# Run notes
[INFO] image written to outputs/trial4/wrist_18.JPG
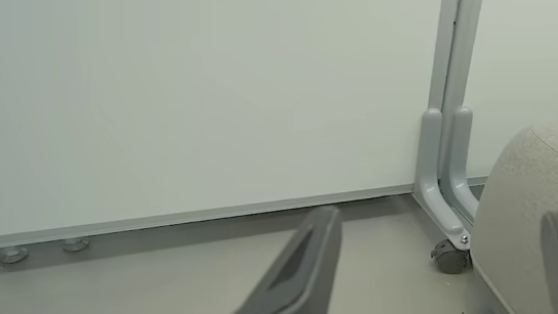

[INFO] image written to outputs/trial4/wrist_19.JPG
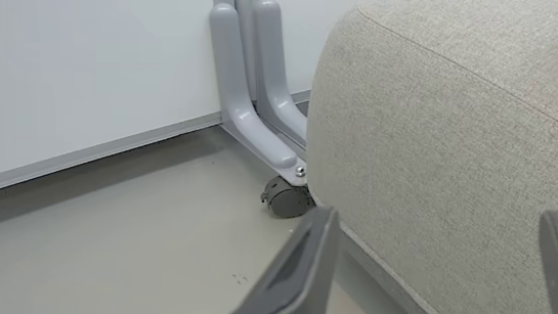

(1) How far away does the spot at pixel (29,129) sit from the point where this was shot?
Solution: 69.0 cm.
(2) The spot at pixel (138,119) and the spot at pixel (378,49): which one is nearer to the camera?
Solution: The spot at pixel (378,49).
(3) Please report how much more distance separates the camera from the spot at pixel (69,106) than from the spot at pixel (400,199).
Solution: 27.9 cm.
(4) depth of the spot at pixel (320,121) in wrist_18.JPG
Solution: 85.9 cm.
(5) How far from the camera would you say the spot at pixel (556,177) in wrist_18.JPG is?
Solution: 51.5 cm.
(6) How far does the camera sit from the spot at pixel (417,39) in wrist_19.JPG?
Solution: 41.3 cm.
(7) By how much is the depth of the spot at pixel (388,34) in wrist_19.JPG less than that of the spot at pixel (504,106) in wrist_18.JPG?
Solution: 47.8 cm.
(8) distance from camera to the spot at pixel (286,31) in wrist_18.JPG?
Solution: 78.2 cm.
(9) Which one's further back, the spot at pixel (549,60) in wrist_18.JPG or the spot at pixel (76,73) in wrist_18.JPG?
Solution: The spot at pixel (549,60) in wrist_18.JPG.
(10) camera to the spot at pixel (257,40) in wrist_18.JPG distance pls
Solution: 78.1 cm.
